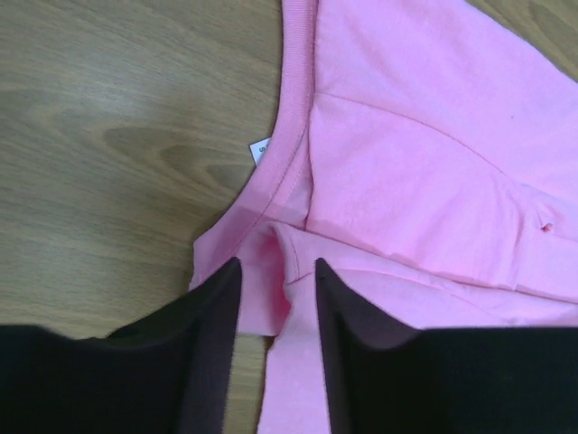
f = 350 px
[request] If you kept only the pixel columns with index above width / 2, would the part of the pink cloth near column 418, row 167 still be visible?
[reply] Yes.
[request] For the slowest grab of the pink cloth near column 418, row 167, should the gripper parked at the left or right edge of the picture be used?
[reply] Left.
